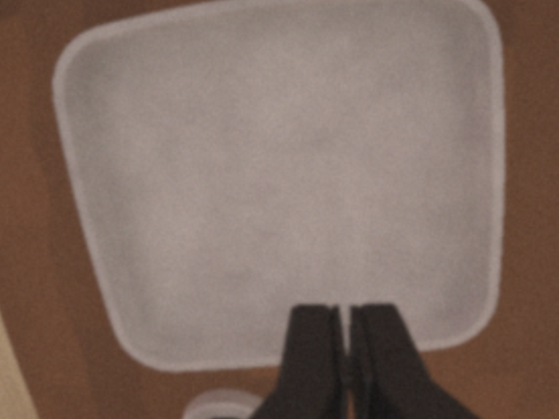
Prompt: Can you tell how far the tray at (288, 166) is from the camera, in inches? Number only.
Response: 12.4

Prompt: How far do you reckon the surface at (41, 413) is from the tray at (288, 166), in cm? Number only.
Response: 34.7

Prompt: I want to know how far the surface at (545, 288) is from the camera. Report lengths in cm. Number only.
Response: 33.5

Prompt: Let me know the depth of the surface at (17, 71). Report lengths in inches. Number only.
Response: 11.9

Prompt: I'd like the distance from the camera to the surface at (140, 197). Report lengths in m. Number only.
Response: 0.326

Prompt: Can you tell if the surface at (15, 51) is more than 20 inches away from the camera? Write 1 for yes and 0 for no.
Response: 0

